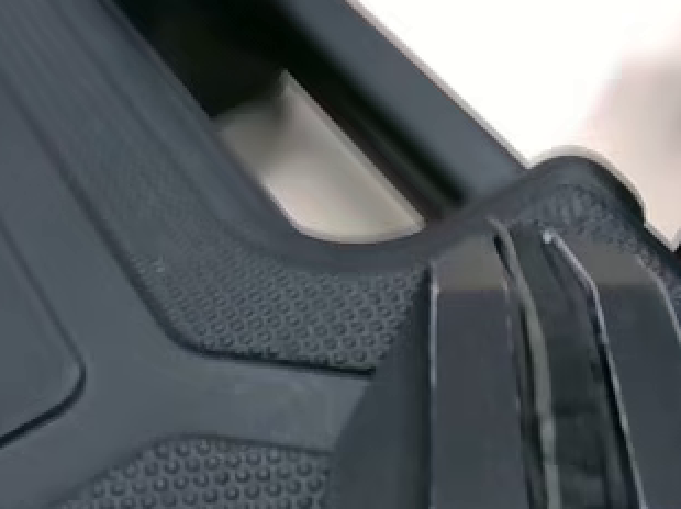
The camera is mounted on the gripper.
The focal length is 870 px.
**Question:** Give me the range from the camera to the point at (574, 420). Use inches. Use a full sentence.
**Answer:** The distance between the camera and the point at (574, 420) comes out to 2.4 inches.

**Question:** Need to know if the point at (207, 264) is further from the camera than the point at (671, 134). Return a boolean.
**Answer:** false

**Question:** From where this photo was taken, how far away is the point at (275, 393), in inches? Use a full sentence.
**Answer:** The distance between the lens and the point at (275, 393) is 4.0 inches.

